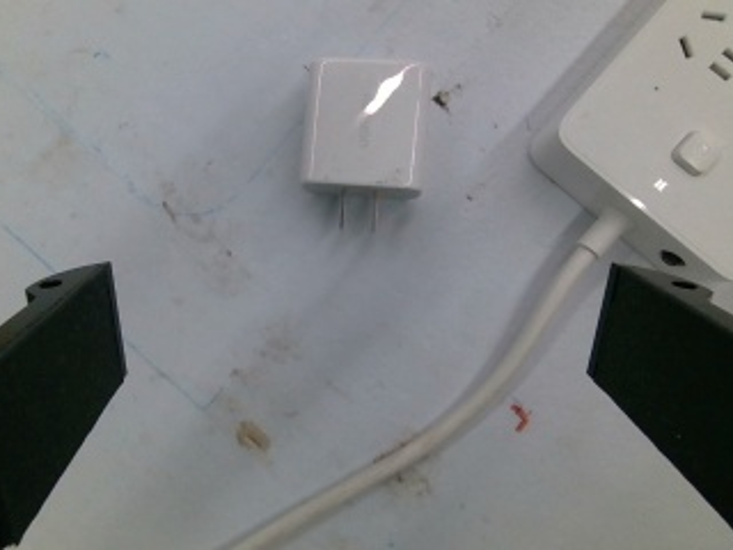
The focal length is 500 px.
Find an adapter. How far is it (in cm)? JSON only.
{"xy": [367, 124], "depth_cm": 18.7}
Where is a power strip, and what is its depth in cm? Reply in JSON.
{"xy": [692, 127], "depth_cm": 17.4}
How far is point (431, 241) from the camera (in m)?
0.210
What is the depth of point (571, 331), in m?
0.204
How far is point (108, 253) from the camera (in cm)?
22.3
